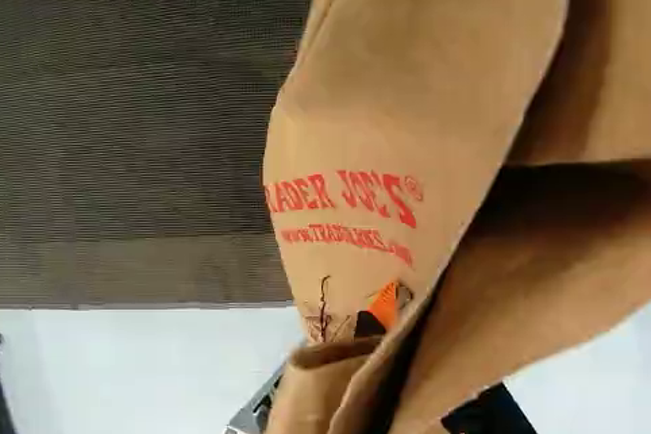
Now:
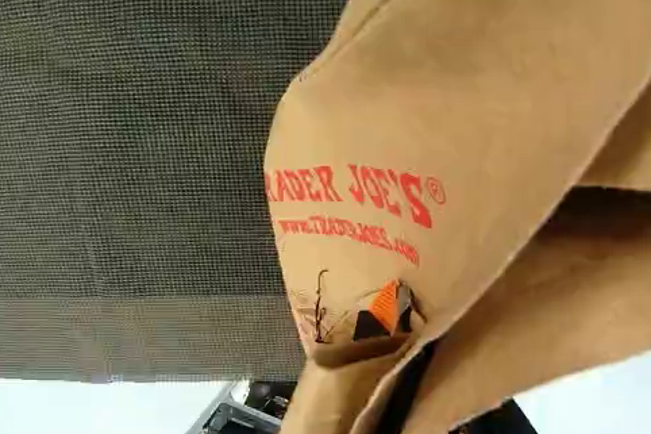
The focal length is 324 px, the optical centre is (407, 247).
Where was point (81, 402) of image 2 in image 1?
[148, 386]
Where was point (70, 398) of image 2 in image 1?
[139, 382]
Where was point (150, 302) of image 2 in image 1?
[265, 240]
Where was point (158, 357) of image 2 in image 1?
[267, 287]
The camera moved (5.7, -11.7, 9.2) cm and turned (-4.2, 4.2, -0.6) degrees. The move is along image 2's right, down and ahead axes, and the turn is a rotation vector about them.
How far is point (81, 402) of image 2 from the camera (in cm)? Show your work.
In image 1: (148, 386)
Lens distortion: too large to triangulate
Depth by eye ≈ 117.2 cm
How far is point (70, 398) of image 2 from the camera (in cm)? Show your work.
In image 1: (139, 382)
Lens distortion: too large to triangulate
Depth by eye ≈ 116.7 cm
